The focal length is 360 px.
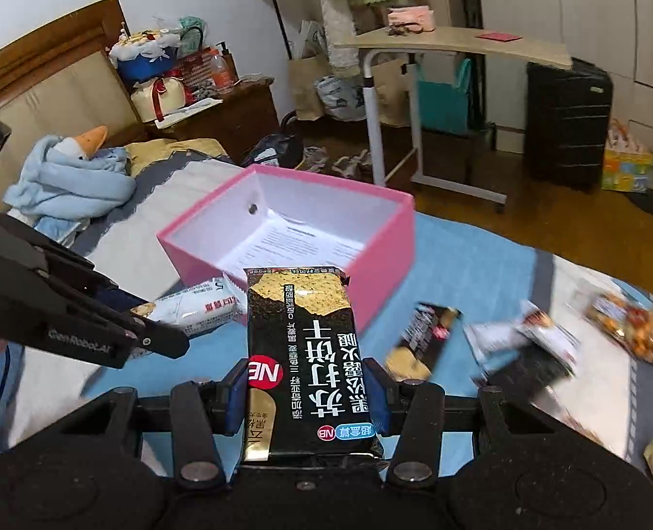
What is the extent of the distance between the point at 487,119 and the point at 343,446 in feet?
5.65

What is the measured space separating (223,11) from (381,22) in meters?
0.73

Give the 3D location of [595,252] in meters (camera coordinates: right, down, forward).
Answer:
(0.947, -0.061, 1.010)

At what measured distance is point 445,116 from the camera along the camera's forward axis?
134.2cm

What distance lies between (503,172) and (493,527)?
64.49 inches

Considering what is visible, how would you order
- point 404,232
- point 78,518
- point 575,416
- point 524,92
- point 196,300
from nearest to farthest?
point 78,518 < point 196,300 < point 575,416 < point 404,232 < point 524,92

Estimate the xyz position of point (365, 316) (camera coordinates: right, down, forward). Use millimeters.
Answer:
(45, 58, 408)

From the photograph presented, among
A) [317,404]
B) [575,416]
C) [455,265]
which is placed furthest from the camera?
[455,265]

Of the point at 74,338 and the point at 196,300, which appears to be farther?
the point at 196,300

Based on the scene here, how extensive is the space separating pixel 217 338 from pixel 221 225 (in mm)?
195

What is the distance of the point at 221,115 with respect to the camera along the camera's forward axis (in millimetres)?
1124

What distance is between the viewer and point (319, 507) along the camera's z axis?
0.05 m

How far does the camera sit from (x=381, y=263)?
0.39 m

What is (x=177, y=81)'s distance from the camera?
1086 mm

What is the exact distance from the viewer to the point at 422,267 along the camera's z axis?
484 millimetres

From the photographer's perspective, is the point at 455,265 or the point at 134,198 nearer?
the point at 455,265

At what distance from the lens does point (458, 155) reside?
149.3cm

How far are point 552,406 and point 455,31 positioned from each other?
1.00 meters

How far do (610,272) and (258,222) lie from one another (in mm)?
1126

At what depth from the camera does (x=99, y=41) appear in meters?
0.92

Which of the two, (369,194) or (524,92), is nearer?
(369,194)

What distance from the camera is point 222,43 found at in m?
1.11

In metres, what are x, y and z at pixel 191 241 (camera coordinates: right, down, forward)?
(-0.203, -0.037, 0.520)
